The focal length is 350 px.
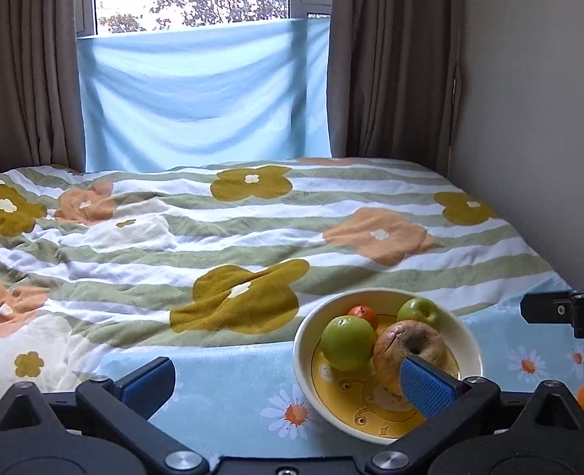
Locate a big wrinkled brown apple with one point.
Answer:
[410, 347]

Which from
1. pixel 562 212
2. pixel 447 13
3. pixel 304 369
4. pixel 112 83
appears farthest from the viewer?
pixel 112 83

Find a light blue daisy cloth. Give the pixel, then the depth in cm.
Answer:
(222,377), 32.9 cm

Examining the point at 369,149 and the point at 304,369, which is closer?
the point at 304,369

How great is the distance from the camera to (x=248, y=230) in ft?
2.981

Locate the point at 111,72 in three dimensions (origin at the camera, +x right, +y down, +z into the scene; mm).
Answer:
(-761, -734, 1242)

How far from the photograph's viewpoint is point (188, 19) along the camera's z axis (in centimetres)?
123.4

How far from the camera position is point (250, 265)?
79.2 centimetres

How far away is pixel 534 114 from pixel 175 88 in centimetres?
137.3

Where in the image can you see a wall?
[575, 119]

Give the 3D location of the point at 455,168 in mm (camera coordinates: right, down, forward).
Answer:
(719, -321, 1416)

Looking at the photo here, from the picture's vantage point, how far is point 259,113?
58.22 inches

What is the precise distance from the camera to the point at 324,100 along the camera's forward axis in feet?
4.843

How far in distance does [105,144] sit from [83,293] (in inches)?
37.77

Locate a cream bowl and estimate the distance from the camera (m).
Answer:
(301,354), 0.320 m

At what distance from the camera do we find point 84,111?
129.3 centimetres

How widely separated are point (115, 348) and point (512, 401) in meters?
0.644

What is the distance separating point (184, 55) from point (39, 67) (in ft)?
2.022

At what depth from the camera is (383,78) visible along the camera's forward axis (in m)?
1.308

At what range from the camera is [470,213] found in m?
0.991
